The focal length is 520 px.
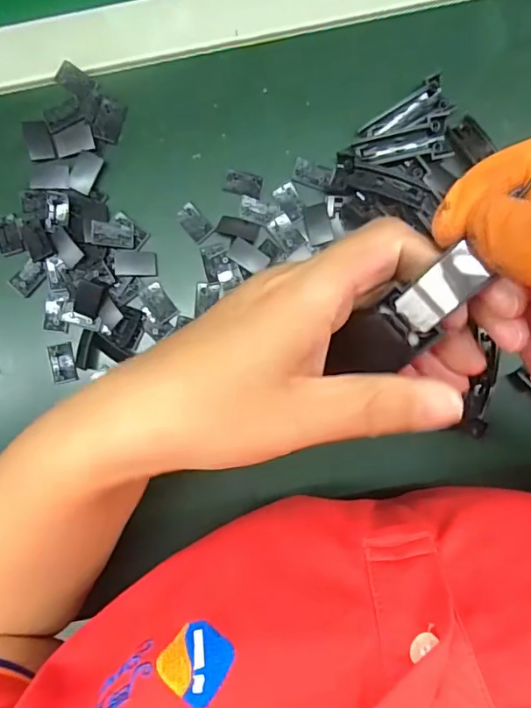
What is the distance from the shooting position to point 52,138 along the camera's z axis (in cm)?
33.5

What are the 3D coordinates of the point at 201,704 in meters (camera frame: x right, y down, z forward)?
(-0.021, 0.115, 0.169)

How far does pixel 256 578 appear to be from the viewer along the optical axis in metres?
0.20

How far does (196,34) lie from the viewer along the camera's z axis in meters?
0.34

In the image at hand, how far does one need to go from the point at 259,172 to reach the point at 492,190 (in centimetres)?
19.8

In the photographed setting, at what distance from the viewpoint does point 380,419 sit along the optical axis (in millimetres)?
176

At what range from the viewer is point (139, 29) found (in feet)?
1.09

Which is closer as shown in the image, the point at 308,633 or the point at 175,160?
the point at 308,633

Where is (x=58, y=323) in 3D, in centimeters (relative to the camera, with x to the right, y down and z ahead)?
(-13.5, -2.0, 33.6)

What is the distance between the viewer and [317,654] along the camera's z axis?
0.578 ft

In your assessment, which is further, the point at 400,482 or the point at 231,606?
the point at 400,482

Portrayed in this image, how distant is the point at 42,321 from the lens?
13.28 inches

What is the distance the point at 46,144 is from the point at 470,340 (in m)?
0.29

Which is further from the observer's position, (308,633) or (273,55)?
(273,55)

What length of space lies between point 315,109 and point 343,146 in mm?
30

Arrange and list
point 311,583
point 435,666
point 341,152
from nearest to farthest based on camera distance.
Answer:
point 435,666 < point 311,583 < point 341,152

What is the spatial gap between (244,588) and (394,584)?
59 mm

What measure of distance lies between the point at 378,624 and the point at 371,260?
0.434 feet

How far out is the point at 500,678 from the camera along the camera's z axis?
171 mm

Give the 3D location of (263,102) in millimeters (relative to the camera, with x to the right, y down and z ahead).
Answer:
(-1, -163, 335)

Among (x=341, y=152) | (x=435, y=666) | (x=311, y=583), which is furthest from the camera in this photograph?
(x=341, y=152)

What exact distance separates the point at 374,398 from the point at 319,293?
0.04 m

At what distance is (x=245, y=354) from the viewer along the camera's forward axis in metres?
0.17
